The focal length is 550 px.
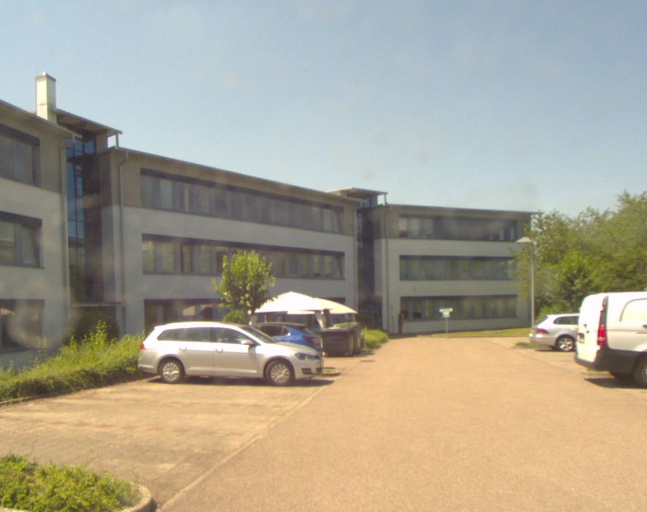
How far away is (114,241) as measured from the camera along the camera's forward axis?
81.5ft

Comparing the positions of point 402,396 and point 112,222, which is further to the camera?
point 112,222

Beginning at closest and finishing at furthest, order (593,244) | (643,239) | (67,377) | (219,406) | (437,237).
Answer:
(219,406)
(67,377)
(593,244)
(643,239)
(437,237)

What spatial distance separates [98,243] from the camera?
2508cm

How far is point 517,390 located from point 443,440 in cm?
538

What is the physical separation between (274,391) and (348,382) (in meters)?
2.42

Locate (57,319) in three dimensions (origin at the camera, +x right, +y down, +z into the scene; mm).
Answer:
(-11046, 2568, 21165)

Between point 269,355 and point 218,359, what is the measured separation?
1.20 metres

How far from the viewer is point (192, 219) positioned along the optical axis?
28734mm

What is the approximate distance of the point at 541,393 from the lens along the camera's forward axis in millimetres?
11450

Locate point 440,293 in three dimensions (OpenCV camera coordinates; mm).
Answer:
(8917, 3119, 45464)

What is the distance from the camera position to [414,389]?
12.3 meters

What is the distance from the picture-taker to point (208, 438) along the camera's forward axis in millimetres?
7387

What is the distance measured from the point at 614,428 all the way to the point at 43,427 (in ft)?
27.7

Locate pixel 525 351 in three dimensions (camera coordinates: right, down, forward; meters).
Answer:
(8.09, 4.02, 23.61)

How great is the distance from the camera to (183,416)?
9049 millimetres

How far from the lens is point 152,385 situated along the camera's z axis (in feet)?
41.9

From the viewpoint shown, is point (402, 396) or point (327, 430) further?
point (402, 396)

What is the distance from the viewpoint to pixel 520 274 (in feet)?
134

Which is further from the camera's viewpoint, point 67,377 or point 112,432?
point 67,377

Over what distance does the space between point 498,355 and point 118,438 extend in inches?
685

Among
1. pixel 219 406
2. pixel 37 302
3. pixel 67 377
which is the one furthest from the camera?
pixel 37 302

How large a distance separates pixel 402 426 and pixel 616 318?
556 cm
